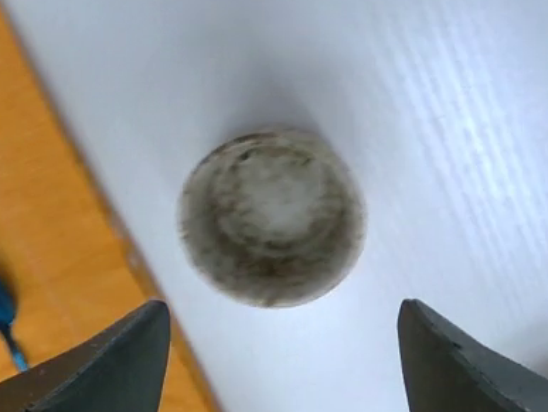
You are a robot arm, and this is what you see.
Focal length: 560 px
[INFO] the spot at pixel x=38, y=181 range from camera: 25.4 centimeters.
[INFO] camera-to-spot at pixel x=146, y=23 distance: 22.9 centimeters.
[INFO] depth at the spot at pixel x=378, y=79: 23.0 centimeters.
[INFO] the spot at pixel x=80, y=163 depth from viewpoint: 25.0 centimeters.
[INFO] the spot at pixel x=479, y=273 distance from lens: 25.5 centimeters.
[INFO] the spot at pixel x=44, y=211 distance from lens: 25.9 centimeters.
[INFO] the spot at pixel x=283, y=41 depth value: 22.8 centimeters.
